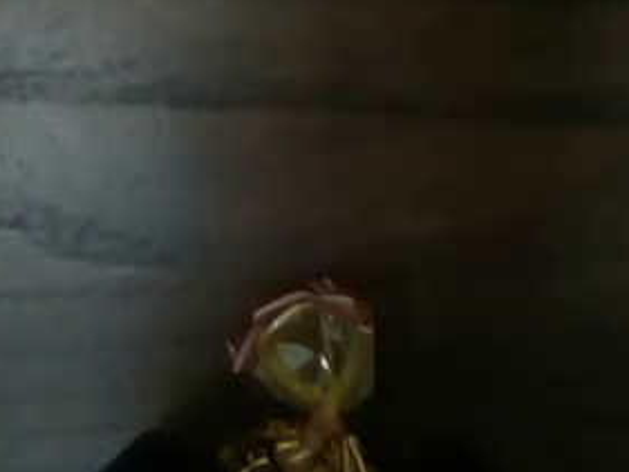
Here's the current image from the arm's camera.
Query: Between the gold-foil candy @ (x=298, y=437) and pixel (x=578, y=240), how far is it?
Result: roughly 4.4 centimetres
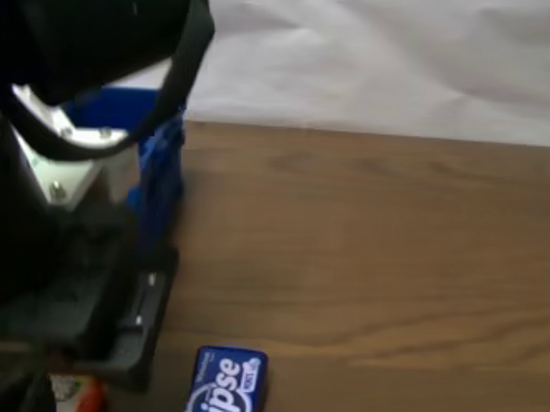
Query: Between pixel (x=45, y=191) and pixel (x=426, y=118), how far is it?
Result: roughly 46.9 centimetres
